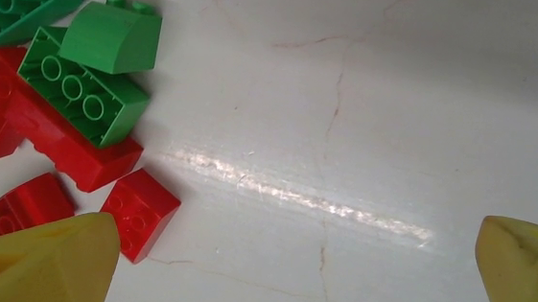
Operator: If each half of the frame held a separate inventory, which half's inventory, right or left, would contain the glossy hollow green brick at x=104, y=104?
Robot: left
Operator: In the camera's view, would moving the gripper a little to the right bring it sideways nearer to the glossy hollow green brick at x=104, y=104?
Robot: no
